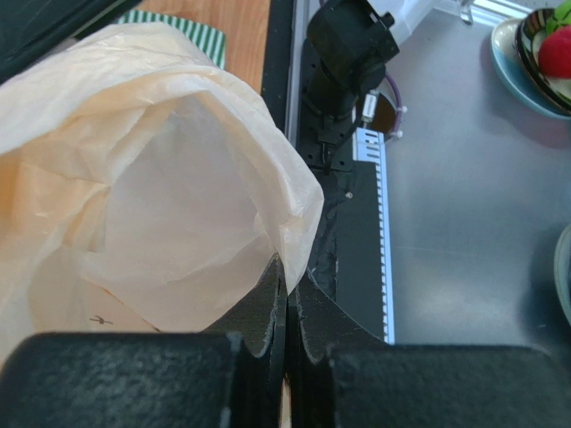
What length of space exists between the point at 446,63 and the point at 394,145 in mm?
202

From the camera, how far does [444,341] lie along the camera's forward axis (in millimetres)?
422

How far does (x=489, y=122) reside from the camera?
0.573 metres

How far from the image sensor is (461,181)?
0.517 m

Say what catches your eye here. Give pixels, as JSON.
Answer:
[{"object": "thin film", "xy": [286, 276]}]

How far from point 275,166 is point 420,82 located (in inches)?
20.26

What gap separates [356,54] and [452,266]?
0.271 meters

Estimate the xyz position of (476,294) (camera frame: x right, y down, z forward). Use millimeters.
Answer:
(229, 97, 457)

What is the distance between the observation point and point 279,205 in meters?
0.129

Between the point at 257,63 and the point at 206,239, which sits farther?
the point at 257,63

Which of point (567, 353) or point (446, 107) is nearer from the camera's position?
point (567, 353)

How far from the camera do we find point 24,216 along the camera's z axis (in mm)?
149

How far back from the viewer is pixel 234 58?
0.490 m

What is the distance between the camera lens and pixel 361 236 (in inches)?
17.44

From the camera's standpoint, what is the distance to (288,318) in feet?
0.296

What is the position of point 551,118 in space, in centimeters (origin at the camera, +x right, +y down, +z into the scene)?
(43.2, -15.5, 61.8)

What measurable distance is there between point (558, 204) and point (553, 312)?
0.166m

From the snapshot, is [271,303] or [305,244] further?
[305,244]
